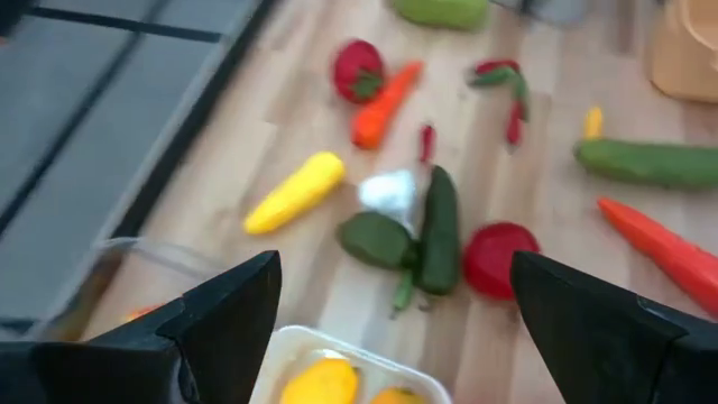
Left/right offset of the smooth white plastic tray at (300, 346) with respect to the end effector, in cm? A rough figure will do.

Roughly 6 centimeters to the left.

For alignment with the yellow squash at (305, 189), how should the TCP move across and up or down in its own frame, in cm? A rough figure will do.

Go 7 centimeters to the left and 5 centimeters down.

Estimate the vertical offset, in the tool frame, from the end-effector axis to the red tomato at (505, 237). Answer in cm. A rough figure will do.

The gripper's vertical error to the red tomato at (505, 237), expressed in its own frame, is 7 centimeters down.

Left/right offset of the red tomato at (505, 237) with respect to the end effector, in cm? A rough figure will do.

Roughly 11 centimeters to the right.

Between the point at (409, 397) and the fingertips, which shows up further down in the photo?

In the photo, the point at (409, 397) appears further down.

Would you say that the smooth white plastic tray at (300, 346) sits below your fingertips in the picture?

Yes.

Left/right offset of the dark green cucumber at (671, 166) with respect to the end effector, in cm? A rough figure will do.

Roughly 28 centimeters to the right.

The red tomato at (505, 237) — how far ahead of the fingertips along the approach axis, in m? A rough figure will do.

About 0.18 meters along the axis.

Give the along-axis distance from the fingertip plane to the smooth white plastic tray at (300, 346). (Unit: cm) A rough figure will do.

14 centimeters along the approach axis.

